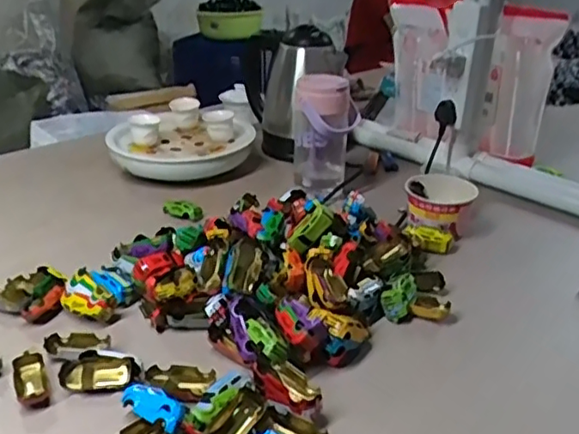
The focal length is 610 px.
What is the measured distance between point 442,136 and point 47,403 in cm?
70.5

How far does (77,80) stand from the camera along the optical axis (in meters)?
2.334

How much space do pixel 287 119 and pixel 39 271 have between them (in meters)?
0.507

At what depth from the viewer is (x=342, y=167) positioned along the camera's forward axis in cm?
95.4

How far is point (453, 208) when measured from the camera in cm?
78.9

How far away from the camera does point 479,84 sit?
37.72 inches

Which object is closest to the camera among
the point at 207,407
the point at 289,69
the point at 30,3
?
the point at 207,407

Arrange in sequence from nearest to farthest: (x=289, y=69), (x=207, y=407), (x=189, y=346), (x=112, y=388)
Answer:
1. (x=207, y=407)
2. (x=112, y=388)
3. (x=189, y=346)
4. (x=289, y=69)

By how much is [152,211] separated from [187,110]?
0.831ft

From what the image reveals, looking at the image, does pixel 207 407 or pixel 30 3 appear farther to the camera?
pixel 30 3

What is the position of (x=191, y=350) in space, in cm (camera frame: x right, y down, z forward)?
(-10.1, 13.9, 63.1)

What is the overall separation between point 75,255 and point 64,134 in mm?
828

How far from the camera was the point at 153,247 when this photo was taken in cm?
70.8

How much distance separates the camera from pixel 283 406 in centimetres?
52.8

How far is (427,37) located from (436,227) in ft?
1.319

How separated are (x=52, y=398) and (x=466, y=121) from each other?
716 millimetres

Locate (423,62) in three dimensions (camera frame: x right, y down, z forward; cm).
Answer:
(23.0, -26.5, 103.7)

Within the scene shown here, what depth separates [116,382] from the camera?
0.582 metres

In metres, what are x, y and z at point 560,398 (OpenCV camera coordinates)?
(0.317, 0.212, 0.709)

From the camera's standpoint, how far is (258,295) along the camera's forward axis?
64.4cm

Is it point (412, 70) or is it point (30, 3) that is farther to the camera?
point (30, 3)

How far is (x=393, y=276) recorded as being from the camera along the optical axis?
2.327 feet

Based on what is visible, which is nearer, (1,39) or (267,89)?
(267,89)
